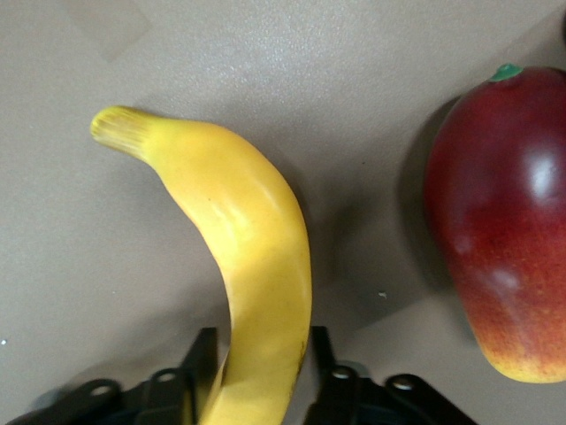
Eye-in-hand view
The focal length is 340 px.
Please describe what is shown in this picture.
The picture shows a banana and a smooth, rounded, mango-like fruit on a plain surface, with the black jaws of a gripper visible at the bottom edge.
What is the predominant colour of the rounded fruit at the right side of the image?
The rounded fruit is predominantly dark red.
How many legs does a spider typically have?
A spider typically has eight legs.
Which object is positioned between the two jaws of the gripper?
The banana is positioned between the two jaws.
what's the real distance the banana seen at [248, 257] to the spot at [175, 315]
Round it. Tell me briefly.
Close to 3 inches.
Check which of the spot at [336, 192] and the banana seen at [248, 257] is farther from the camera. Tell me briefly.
Looks like the spot at [336, 192].
